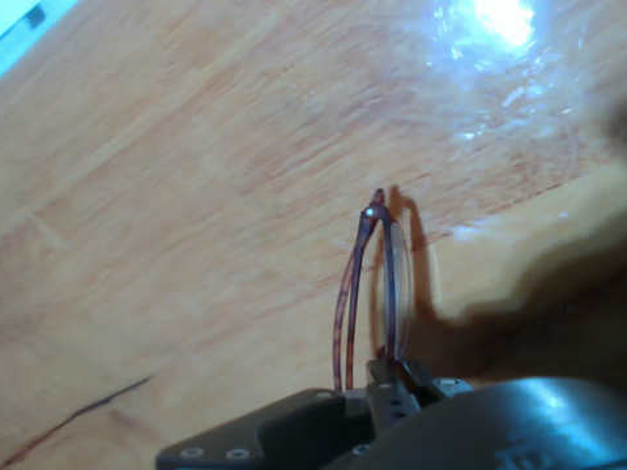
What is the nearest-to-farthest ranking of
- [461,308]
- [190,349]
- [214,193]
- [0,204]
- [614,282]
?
[614,282] → [461,308] → [214,193] → [190,349] → [0,204]

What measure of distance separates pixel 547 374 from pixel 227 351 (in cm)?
14.1

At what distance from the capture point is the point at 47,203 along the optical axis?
0.986 feet

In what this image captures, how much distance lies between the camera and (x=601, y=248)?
21.3 cm

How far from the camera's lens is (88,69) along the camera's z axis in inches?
10.68

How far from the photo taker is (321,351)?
0.869 ft

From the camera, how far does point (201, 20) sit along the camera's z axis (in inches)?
9.65

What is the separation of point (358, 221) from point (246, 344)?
8.4cm

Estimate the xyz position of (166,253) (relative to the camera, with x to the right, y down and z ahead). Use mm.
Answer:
(-71, 9, 282)

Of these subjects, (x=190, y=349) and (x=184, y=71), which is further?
(x=190, y=349)

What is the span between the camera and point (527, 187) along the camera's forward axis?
0.711 feet

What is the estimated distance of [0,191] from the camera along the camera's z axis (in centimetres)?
31.0

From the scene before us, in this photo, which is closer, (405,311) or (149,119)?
(405,311)

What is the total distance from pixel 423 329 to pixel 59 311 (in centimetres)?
19.7

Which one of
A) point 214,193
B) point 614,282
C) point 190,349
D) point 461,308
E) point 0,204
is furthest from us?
point 0,204

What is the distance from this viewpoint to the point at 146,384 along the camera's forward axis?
0.308 m

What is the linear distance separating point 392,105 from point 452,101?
2.2 cm

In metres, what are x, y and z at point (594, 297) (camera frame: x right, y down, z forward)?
(0.102, 0.022, 0.218)

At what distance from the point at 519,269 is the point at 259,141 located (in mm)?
116

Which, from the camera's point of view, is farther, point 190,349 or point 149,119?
point 190,349

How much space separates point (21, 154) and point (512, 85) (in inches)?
9.30

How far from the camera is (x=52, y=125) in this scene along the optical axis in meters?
0.287

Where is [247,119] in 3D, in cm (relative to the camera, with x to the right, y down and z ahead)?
(-2.8, -4.9, 24.9)
